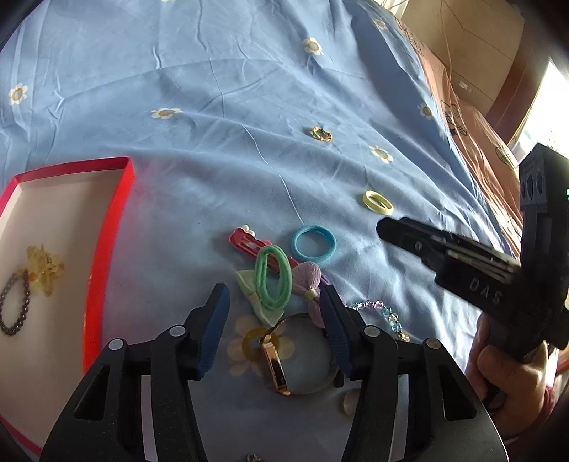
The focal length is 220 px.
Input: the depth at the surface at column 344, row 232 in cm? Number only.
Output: 19.7
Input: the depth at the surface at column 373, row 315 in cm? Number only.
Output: 15.7
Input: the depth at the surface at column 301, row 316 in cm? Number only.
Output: 14.7
